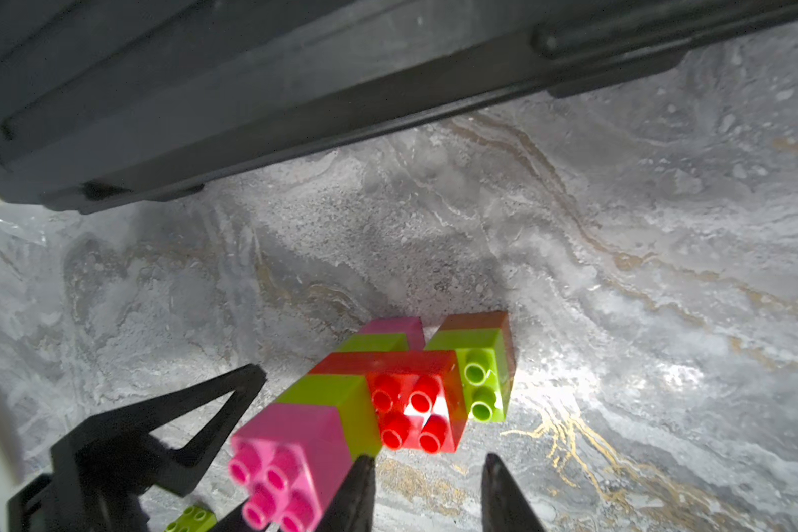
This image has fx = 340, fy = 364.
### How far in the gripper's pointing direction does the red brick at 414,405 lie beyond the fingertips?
30 millimetres.

